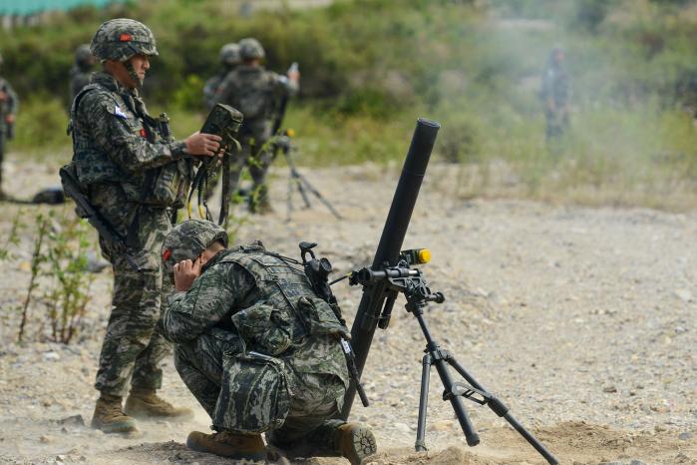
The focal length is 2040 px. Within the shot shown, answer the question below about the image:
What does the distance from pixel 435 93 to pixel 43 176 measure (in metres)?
13.9

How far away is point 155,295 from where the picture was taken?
348 inches

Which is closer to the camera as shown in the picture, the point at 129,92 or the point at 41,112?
the point at 129,92

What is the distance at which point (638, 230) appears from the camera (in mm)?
16469

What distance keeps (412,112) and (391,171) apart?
10.1m

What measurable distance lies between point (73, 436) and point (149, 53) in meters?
1.67

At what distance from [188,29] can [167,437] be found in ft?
123

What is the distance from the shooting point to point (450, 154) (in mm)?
25484

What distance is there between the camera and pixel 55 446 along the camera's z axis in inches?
320

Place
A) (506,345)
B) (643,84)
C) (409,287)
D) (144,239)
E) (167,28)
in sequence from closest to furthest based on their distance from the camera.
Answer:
(409,287), (144,239), (506,345), (643,84), (167,28)

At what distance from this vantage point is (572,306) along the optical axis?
41.0 ft

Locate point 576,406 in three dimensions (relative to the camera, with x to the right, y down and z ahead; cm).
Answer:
(106, 80, 943)

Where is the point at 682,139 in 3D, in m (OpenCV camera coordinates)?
(3.29, -0.92, 20.06)

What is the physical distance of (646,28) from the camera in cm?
3878

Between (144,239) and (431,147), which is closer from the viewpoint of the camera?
(431,147)

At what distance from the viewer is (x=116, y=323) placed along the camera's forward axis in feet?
29.0

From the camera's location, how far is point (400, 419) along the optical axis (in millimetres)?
9477

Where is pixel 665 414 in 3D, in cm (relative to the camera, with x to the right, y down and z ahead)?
(140, 80, 899)

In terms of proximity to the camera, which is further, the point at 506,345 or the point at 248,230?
the point at 248,230

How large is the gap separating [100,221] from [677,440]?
8.52 feet

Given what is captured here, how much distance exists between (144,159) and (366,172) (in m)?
16.1

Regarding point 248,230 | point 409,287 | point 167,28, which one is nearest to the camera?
point 409,287

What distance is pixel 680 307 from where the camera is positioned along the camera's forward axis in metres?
12.0
